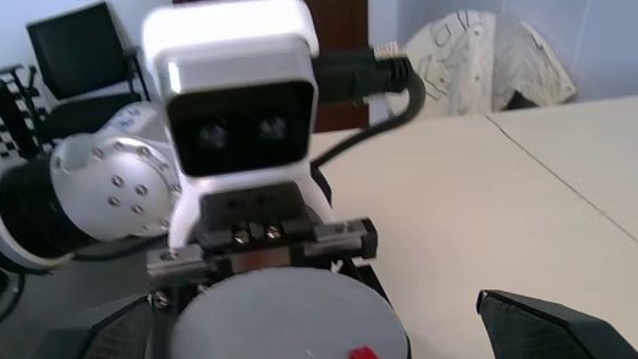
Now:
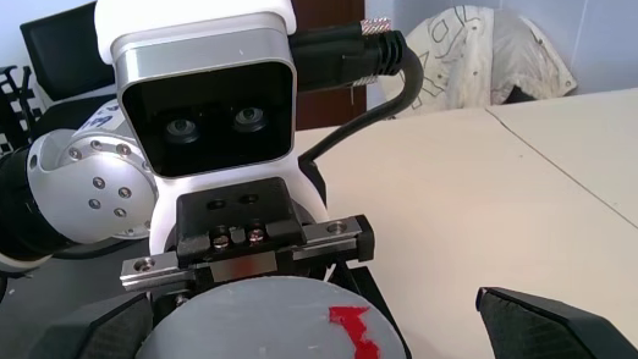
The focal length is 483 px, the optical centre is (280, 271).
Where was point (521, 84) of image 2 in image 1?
[522, 90]
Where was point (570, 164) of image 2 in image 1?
[566, 171]
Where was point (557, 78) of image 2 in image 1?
[558, 84]
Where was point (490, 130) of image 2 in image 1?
[490, 136]
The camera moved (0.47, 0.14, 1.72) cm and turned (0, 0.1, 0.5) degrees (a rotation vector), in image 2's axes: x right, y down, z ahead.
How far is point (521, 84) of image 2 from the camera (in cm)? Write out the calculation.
Same point in image 1: (522, 90)
Lens distortion: small
Corrected for the turn = (522, 90) rotated by (0, -0.1, -0.5) degrees = (519, 88)
Parallax in y = 88 - 84 = 4 px, too small to triangulate
Depth ≈ 104.1 cm
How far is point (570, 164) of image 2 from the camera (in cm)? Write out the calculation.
Same point in image 1: (566, 171)
Lens distortion: small
Corrected for the turn = (566, 171) rotated by (0, -0.1, -0.5) degrees = (564, 169)
Parallax in x = 564 - 570 = -6 px, too small to triangulate
Depth ≈ 47.8 cm
